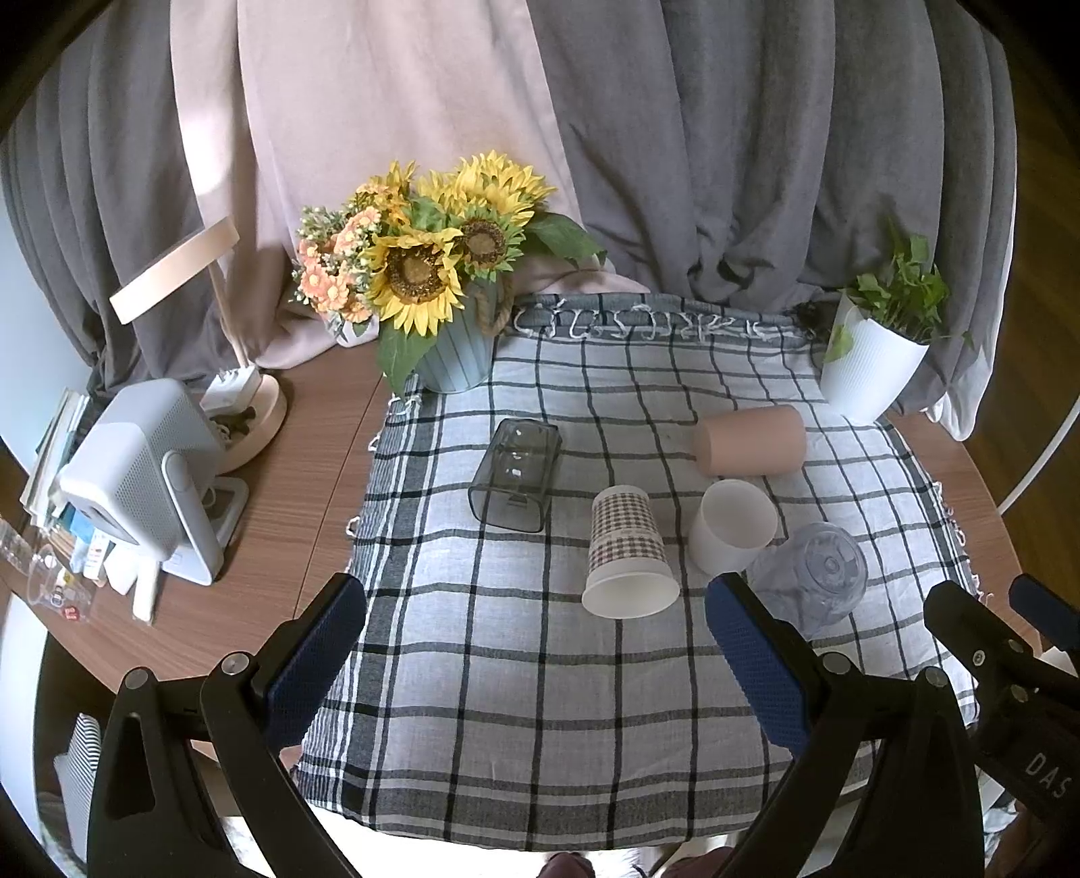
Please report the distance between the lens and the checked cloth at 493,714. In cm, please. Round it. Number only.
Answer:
27
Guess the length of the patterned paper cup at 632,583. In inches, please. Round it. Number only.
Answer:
4
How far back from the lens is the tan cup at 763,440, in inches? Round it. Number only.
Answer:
15
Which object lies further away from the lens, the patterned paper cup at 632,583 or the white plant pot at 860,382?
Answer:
white plant pot
